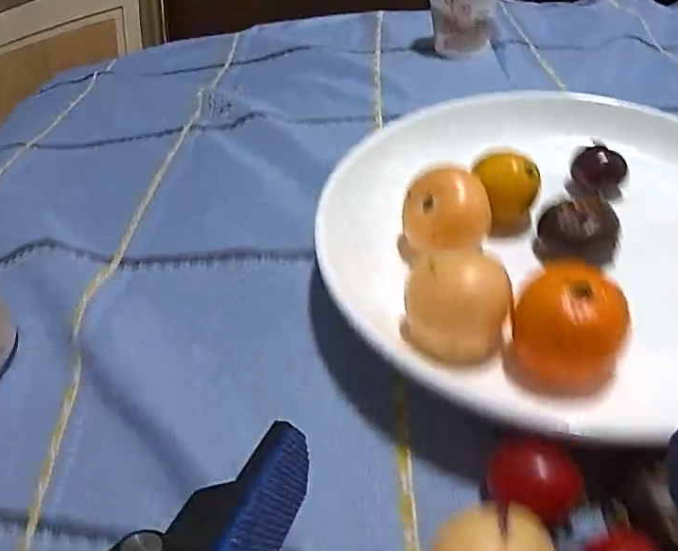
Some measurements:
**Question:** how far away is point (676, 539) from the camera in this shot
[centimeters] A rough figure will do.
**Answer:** 14 centimeters

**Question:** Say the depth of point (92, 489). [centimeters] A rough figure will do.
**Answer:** 21 centimeters

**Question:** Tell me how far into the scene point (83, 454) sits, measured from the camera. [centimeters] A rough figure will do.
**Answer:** 22 centimeters

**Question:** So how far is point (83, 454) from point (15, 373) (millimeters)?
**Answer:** 76 millimeters

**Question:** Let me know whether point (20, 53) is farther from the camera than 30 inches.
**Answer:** yes

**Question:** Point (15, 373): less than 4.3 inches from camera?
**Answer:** no

